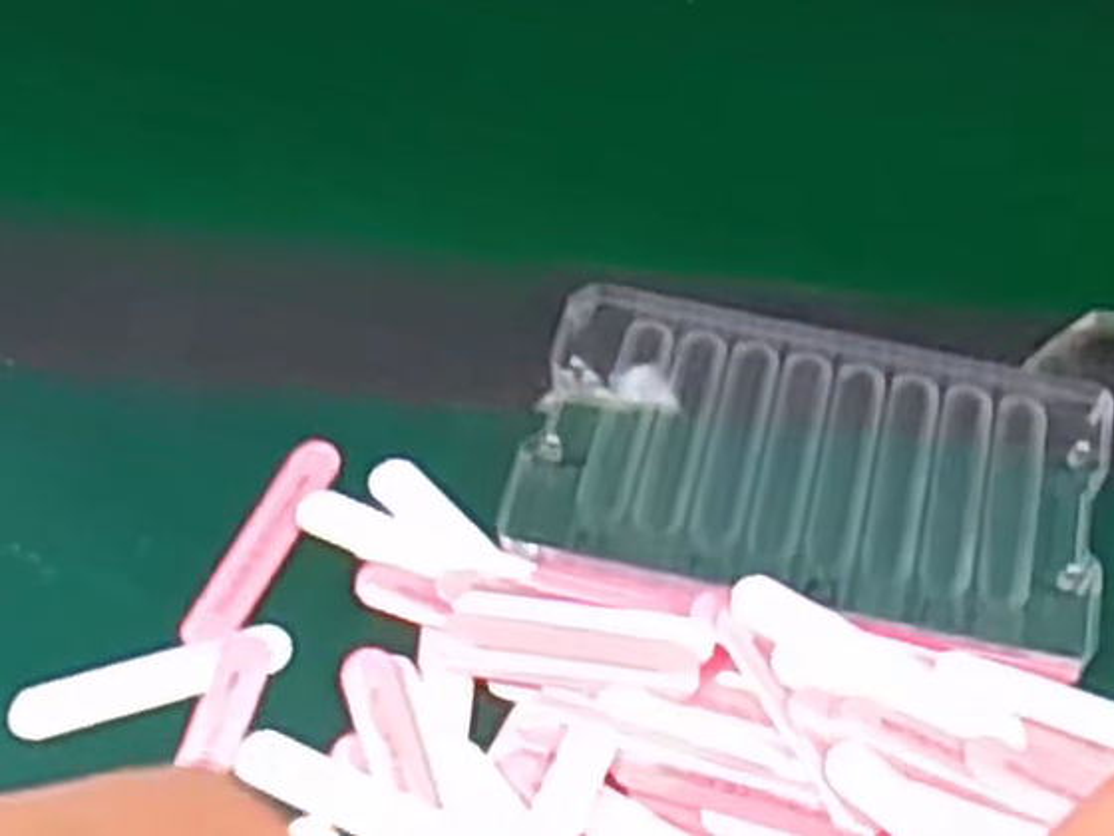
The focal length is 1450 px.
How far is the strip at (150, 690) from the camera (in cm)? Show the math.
Edge pixels: (5, 722), (293, 641)
Actual size ≈ 5.8 cm
Apparent size = √((293 - 5)² + (722 - 641)²) = 299 px
Distance from the camera = focal length · actual size / apparent size = 1450 · 5.8 / 299 = 28.1 cm
